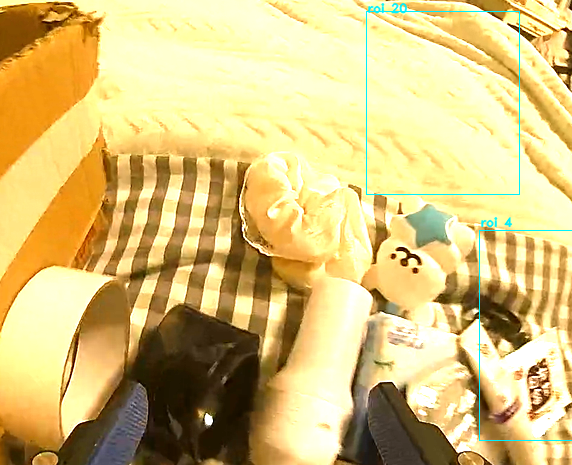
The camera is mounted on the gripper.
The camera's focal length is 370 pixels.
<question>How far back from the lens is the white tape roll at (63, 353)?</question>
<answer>4.1 inches.</answer>
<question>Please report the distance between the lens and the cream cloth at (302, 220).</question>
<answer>7.8 inches.</answer>
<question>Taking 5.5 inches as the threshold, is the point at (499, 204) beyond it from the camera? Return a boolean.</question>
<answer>True</answer>
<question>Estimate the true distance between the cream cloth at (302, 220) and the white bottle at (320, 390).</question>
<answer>3.5 inches.</answer>
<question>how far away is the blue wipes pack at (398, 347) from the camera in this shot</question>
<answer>6.5 inches.</answer>
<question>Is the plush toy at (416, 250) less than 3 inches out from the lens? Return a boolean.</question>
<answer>False</answer>
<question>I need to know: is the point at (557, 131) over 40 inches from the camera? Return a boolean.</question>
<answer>False</answer>
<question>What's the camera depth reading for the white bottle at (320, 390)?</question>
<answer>5.9 inches.</answer>
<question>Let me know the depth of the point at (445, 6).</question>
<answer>21.1 inches.</answer>
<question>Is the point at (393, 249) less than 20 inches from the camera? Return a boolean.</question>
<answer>True</answer>
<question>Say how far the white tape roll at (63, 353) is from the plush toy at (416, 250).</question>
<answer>7.0 inches.</answer>
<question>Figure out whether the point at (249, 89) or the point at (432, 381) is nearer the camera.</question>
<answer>The point at (432, 381).</answer>
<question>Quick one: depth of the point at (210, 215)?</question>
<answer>9.1 inches.</answer>
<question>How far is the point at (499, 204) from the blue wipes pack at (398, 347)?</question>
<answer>6.5 inches.</answer>
